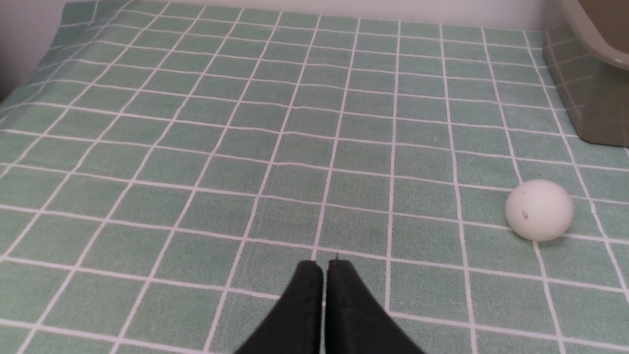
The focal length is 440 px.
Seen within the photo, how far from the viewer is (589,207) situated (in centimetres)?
32.4

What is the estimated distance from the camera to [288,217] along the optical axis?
30.7cm

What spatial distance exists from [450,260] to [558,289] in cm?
6.6

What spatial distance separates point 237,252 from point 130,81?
0.752 feet

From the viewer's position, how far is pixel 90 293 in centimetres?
26.1

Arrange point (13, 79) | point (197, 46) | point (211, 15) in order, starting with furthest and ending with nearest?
point (13, 79)
point (211, 15)
point (197, 46)

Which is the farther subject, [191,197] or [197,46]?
[197,46]

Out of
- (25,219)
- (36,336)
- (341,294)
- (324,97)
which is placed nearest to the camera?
(341,294)

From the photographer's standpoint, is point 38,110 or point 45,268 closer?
point 45,268

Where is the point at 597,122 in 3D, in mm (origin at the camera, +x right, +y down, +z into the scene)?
(225, -48, 358)

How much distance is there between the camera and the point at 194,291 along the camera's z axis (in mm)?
264

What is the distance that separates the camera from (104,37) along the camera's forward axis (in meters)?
0.478

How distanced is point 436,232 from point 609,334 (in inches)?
4.39

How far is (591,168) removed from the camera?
0.353 m

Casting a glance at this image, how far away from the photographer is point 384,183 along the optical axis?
0.333 metres

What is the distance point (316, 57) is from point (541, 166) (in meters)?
0.242

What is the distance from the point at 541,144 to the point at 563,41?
0.358ft

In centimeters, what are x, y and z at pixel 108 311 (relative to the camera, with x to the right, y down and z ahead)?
(-11.8, 7.3, 25.3)

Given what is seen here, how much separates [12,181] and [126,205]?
91 mm

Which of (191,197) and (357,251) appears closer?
(357,251)

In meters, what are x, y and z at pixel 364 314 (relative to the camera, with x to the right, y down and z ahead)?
(0.009, 0.026, 0.086)

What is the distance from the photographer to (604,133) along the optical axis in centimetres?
36.3

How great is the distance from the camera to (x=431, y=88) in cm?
43.0
